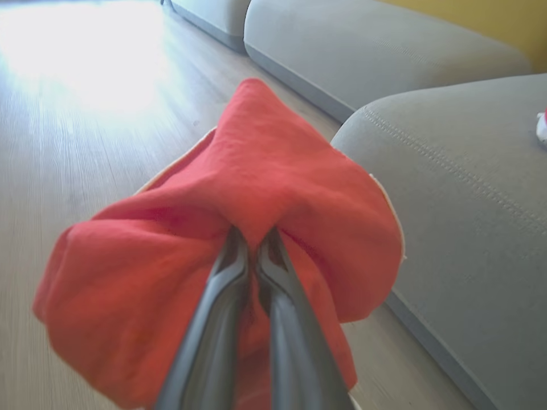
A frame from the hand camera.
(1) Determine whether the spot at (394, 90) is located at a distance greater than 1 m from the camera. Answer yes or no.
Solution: No.
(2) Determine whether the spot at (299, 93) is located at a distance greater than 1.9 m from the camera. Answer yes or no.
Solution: No.
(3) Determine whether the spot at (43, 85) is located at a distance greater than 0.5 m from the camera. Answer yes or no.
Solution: Yes.
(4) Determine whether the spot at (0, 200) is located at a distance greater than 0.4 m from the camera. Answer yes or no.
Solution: Yes.
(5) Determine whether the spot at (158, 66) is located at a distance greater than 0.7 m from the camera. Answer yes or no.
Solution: Yes.
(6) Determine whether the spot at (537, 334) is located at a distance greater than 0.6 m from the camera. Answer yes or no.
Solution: No.
